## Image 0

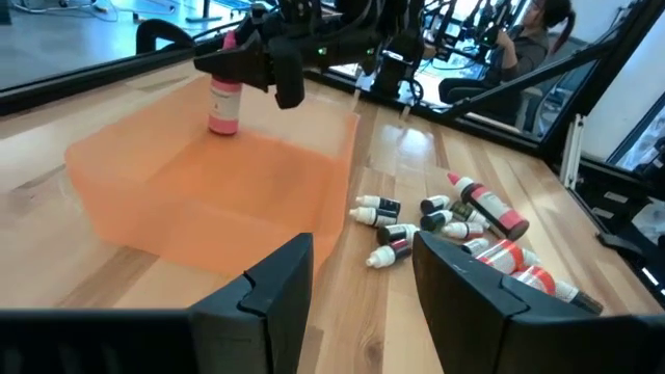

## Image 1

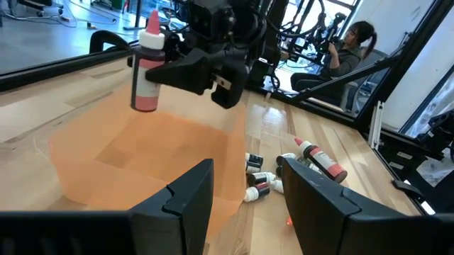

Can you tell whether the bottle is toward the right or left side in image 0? right
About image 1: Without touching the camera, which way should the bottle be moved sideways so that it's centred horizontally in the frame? right
